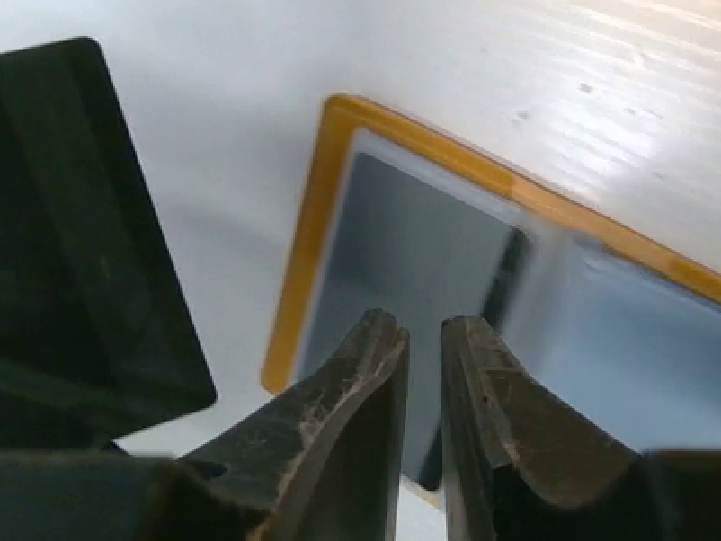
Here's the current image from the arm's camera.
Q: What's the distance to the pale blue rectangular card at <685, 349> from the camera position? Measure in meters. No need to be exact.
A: Approximately 0.17 meters.
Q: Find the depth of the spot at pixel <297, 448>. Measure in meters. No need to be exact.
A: Approximately 0.08 meters.
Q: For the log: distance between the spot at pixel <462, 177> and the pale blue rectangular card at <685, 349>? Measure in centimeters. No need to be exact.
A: Approximately 7 centimeters.
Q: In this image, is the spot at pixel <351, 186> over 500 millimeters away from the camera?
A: Nope.
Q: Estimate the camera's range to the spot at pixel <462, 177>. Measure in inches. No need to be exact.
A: Approximately 8 inches.
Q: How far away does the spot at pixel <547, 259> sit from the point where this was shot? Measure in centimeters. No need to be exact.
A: Approximately 19 centimeters.
